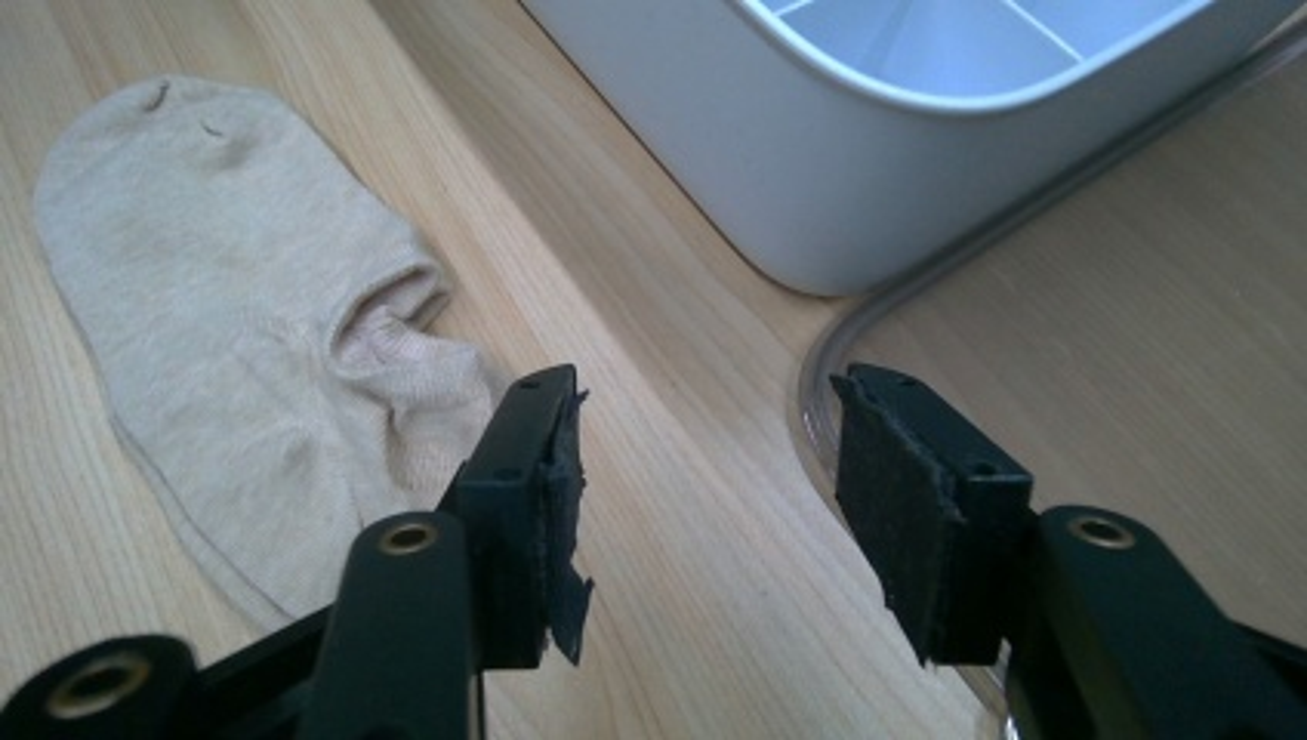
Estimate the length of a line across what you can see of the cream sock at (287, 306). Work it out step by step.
Physical size ≈ 8.9 cm
Opposite edges: (112, 412), (413, 232)
Apparent size = √((413 − 112)² + (412 − 232)²) = 351 px
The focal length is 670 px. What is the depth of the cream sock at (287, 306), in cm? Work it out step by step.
Depth = focal length × physical size ÷ apparent size = 670 × 8.9 ÷ 351 = 17.0 cm
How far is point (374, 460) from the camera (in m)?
0.160
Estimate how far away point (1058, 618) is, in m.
0.061
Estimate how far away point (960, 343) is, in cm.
19.0
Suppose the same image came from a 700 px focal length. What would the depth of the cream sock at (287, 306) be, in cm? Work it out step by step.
Depth = focal length × physical size ÷ apparent size = 700 × 8.9 ÷ 351 = 17.7 cm
